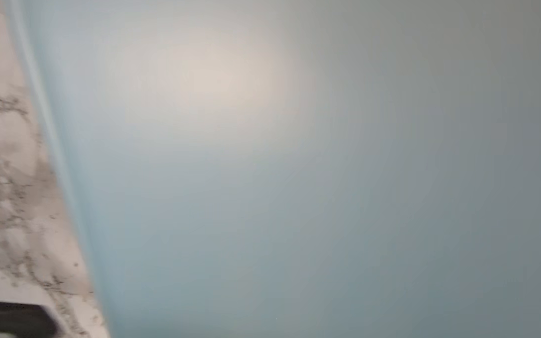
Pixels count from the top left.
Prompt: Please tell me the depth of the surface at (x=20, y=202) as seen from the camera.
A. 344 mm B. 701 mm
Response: A

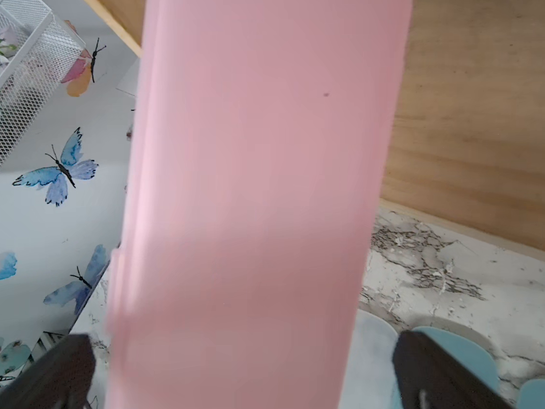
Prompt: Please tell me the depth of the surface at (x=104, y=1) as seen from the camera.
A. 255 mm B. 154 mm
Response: B

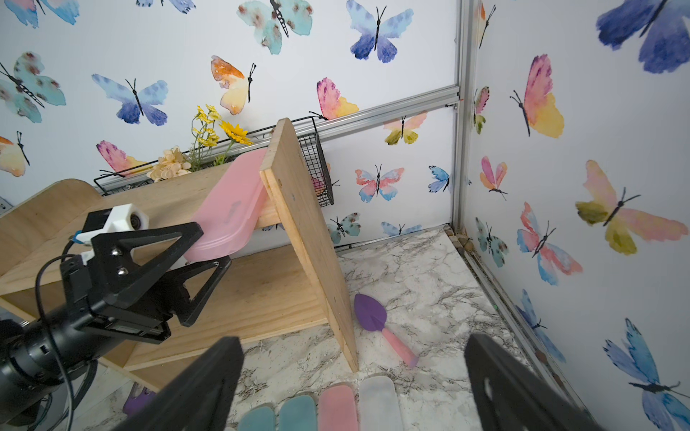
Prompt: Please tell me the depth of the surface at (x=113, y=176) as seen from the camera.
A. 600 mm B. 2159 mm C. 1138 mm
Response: A

